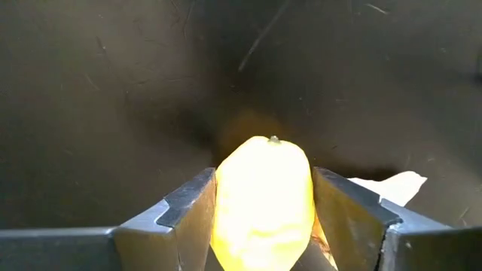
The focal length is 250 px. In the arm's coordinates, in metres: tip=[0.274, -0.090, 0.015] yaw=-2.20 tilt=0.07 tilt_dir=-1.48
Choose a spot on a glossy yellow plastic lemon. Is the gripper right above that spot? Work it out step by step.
Glossy yellow plastic lemon: at (263, 197)
Where the gripper would land: (270, 177)
Gap right in the image ≈ -0.004 m
Gap up in the image ≈ -0.002 m
Image right, in the arm's axes = (cos(yaw), sin(yaw)) = (cos(-2.20), sin(-2.20)) = (-0.589, -0.808)
Image up, in the arm's axes = (-sin(yaw), cos(yaw)) = (0.808, -0.589)
Move = gap right × image right + gap up × image up = -0.004 × (-0.589, -0.808) + (-0.002) × (0.808, -0.589) = (0.001, 0.004) m
New position = tip + move = (0.274, -0.090) + (0.001, 0.004) = (0.275, -0.086) m
Distance to move = √(0.001² + 0.004²) = 0.004 m
Lined up (within 0.02 m)? 0.004 < 0.02, so yes
